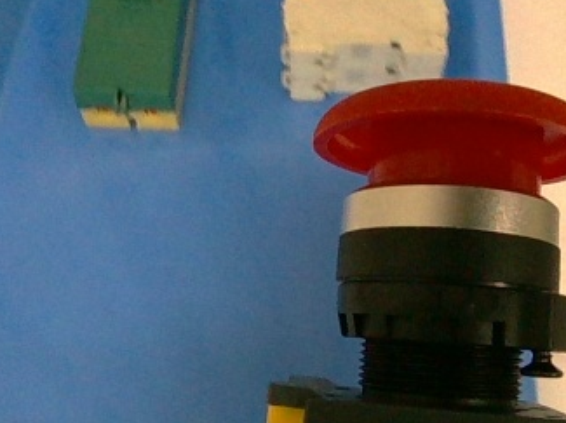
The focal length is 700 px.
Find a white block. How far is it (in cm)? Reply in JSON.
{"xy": [366, 26], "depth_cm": 31.7}
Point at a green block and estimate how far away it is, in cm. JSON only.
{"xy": [136, 14], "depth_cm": 31.8}
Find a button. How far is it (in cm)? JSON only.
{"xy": [455, 141], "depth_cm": 8.3}
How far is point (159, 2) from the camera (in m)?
0.323
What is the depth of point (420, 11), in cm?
32.4
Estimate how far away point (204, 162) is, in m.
0.320
